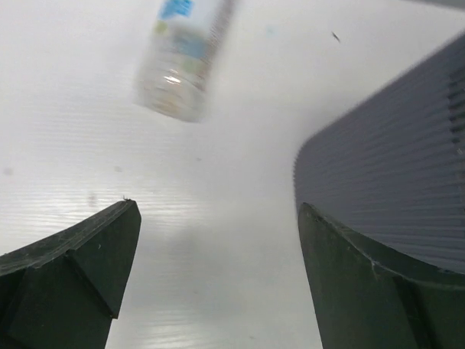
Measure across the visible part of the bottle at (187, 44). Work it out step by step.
Real size ≈ 5.5 cm
Edges: (153, 34), (214, 52)
Apparent size = √((214 − 153)² + (52 − 34)²) = 64 px
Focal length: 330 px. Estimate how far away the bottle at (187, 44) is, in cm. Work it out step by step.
Distance from the camera = focal length × real size ÷ apparent size = 330 × 5.5 ÷ 64 = 28.4 cm
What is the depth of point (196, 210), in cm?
32.0
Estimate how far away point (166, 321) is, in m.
0.297
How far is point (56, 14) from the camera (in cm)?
31.6
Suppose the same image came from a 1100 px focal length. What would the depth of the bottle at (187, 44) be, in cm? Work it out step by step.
Distance from the camera = focal length × real size ÷ apparent size = 1100 × 5.5 ÷ 64 = 94.5 cm
